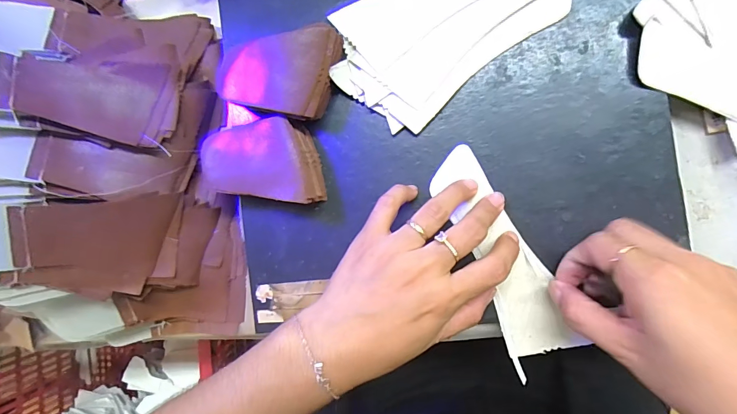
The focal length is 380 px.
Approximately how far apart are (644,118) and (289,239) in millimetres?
260

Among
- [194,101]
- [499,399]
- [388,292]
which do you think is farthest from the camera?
[499,399]

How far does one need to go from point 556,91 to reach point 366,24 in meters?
0.141

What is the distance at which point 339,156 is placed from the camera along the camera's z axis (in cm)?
28.4

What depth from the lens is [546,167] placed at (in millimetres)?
260

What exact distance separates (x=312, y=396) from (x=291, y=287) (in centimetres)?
9.2

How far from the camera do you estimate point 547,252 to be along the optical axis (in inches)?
10.31

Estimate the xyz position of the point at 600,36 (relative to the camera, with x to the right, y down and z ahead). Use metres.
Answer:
(0.155, -0.114, 0.257)

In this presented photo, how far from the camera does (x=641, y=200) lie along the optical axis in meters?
0.251

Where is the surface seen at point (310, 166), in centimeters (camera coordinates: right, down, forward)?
(-4.3, -3.0, 27.9)

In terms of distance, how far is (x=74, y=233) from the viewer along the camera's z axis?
0.259m

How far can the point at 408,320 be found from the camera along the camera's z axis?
0.216m

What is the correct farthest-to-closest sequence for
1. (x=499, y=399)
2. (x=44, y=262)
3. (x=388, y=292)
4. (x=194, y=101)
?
(x=499, y=399), (x=194, y=101), (x=44, y=262), (x=388, y=292)

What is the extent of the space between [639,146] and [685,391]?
0.149 metres

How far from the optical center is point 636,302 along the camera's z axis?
7.60 inches

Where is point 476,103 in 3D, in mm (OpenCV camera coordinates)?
(76, -73, 271)

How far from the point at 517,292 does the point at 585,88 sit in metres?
0.146

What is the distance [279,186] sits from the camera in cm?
26.8

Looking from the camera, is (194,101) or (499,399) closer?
(194,101)

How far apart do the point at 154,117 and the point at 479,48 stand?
0.789 ft

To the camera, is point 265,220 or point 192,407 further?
point 265,220

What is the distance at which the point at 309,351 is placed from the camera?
0.714 ft

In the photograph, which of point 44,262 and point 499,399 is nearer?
point 44,262
